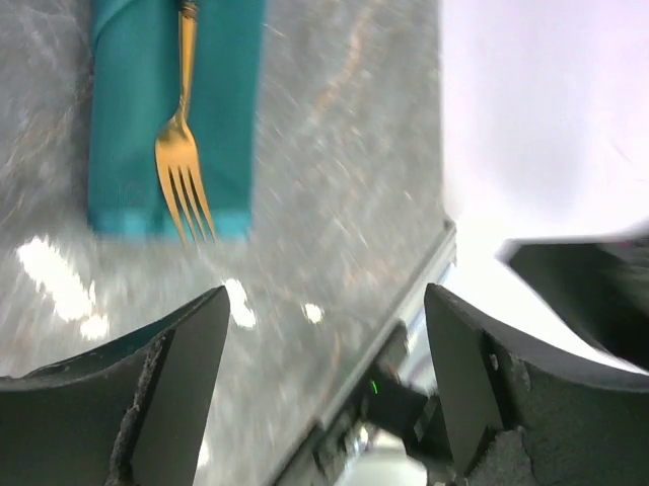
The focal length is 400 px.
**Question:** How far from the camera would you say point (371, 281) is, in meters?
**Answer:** 0.439

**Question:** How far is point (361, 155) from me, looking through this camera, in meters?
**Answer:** 0.366

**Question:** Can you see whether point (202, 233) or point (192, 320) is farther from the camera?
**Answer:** point (202, 233)

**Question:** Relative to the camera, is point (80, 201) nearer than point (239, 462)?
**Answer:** Yes.

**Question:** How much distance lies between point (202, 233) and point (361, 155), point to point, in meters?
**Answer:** 0.198

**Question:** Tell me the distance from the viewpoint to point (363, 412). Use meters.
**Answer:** 0.450

